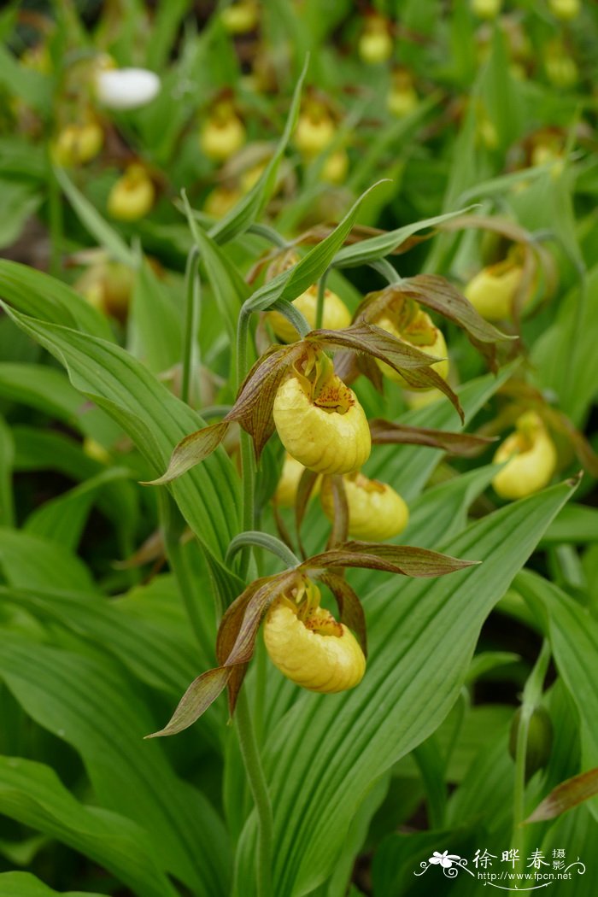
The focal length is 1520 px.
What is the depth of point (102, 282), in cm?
102.4
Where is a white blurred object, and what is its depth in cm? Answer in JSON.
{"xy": [126, 87], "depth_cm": 105.1}
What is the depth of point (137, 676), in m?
0.71
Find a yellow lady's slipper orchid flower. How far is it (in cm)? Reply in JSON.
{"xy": [321, 419], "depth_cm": 50.8}
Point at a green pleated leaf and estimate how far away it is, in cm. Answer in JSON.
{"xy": [264, 183], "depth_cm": 60.3}
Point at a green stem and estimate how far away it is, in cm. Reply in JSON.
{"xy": [243, 700], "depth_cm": 57.5}
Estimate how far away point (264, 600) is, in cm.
52.6
